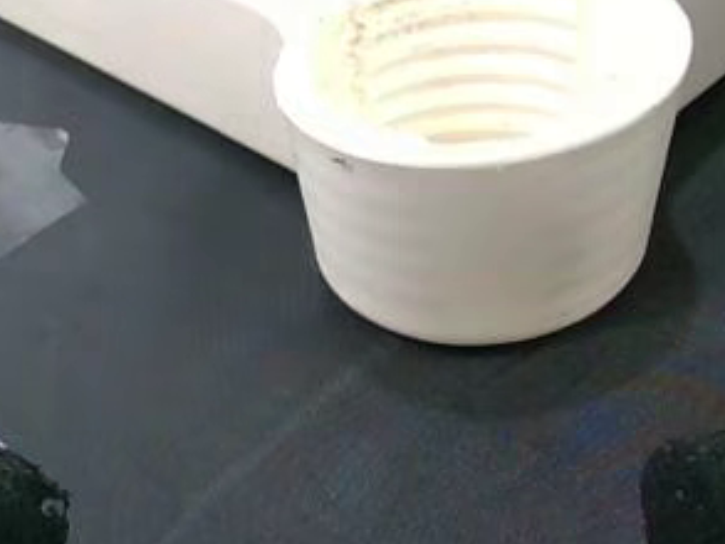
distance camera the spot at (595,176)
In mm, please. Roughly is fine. 155 millimetres
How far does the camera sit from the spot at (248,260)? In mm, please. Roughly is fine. 202 millimetres
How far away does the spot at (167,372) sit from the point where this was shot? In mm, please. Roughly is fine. 182 millimetres
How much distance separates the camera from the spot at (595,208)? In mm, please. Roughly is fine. 160 millimetres
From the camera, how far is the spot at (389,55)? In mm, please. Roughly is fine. 179 millimetres
